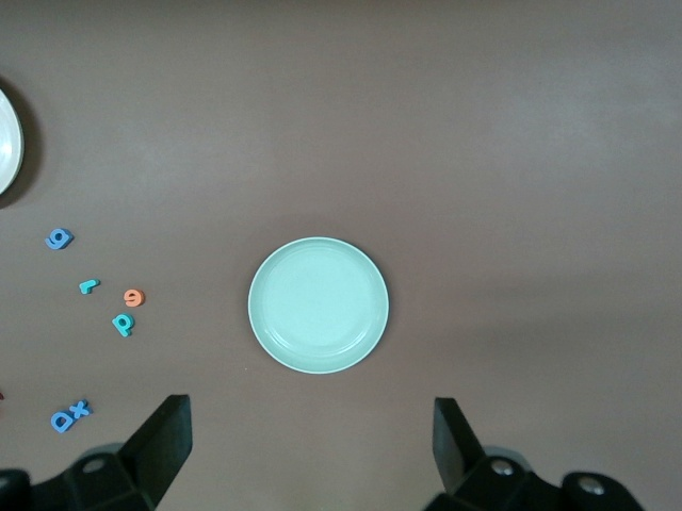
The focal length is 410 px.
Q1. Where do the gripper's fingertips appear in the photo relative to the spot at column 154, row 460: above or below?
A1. above

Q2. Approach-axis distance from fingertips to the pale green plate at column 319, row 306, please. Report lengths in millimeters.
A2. approx. 433 millimeters

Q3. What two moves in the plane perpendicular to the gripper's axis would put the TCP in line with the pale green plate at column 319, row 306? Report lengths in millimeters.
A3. 21 millimeters left / 62 millimeters down

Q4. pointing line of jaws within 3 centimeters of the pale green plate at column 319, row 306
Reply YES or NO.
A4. NO

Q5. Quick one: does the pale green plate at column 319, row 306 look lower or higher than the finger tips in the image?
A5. higher

